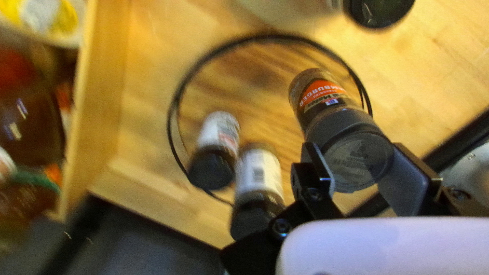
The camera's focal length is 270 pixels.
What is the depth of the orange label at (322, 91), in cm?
19.6
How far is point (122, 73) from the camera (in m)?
0.325
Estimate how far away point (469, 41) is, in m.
0.293
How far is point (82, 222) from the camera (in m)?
0.560
